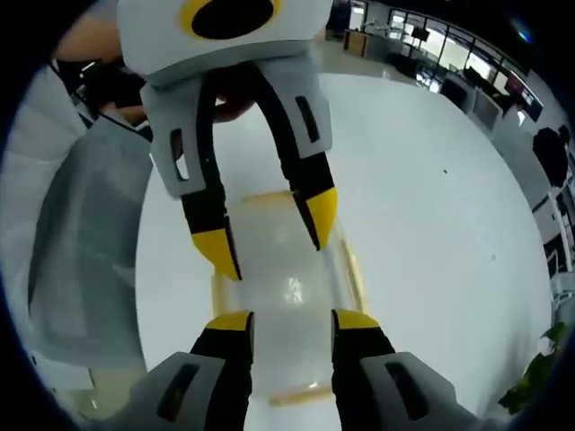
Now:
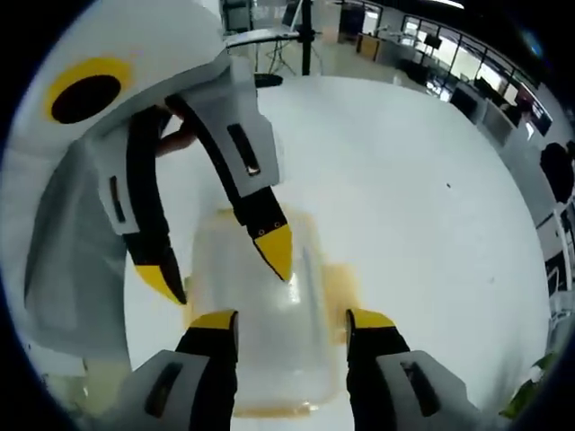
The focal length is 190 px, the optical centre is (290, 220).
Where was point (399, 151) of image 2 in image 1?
[396, 143]
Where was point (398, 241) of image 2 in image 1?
[403, 228]
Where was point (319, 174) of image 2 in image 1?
hidden
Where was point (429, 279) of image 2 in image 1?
[434, 262]
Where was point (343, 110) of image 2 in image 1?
[340, 107]
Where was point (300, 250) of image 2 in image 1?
hidden
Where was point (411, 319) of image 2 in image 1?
[421, 300]
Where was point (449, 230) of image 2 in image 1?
[449, 215]
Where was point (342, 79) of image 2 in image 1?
[335, 76]
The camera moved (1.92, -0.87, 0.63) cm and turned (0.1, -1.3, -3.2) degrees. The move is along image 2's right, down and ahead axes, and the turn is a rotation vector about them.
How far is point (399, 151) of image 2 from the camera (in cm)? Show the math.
Match in image 1: (396, 143)
Lens distortion: too large to triangulate
Depth by eye ≈ 31.7 cm
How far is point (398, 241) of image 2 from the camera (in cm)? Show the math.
Match in image 1: (403, 228)
Lens distortion: too large to triangulate
Depth by eye ≈ 22.9 cm
